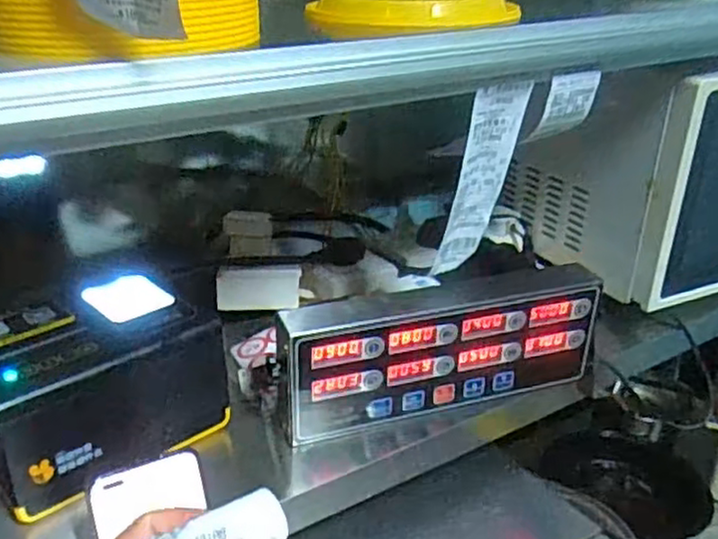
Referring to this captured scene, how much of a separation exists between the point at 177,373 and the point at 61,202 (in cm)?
58.0

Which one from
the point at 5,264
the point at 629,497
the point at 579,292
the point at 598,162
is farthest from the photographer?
the point at 629,497

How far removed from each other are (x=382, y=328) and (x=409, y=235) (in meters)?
0.262

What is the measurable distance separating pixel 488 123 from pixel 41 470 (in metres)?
0.408

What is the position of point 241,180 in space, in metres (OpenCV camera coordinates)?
(-0.193, -0.146, 1.157)

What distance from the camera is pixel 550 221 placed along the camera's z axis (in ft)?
2.835

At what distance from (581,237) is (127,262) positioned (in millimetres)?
652

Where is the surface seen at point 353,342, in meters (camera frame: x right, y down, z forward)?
(-0.005, 0.060, 0.576)

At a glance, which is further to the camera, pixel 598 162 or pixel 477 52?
pixel 598 162

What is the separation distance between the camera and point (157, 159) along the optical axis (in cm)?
108.4

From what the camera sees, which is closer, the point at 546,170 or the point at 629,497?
the point at 546,170

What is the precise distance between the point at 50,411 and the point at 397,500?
31.0 centimetres

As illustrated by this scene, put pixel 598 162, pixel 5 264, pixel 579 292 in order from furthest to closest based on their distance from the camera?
pixel 5 264
pixel 598 162
pixel 579 292

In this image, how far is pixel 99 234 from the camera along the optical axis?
1.042 metres

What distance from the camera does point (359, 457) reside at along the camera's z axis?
610 mm

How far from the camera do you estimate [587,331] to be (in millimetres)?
664

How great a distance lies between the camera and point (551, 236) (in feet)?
2.857

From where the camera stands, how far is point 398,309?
59.2cm

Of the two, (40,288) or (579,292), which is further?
(40,288)

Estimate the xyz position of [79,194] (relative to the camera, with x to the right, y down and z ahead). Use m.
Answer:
(-0.416, -0.112, 1.031)

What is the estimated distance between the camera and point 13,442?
47.2cm

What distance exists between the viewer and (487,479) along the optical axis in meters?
0.663

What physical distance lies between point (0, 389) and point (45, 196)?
0.608 metres
